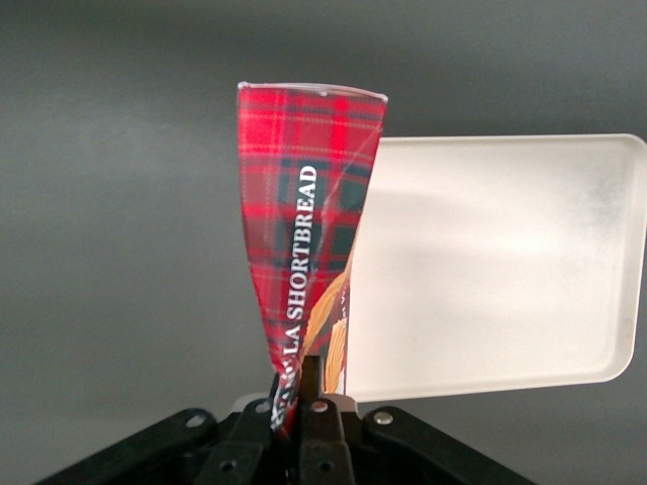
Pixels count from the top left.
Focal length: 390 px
Give the depth of pixel (219, 175) relative to the camera. Use centimetres.
36.9 cm

Estimate how far from the lens pixel (490, 440) is. Use centimetres.
44.1 cm

Would you say pixel (162, 299) sits under 62 cm away from the camera? Reply YES or NO.
YES

Need to know how much deeper pixel (549, 257) is than pixel (372, 136). Use centimetres.
29.9 cm

Where along the depth axis is pixel (628, 39), counting from the camera (centimetres)?
37.9 cm

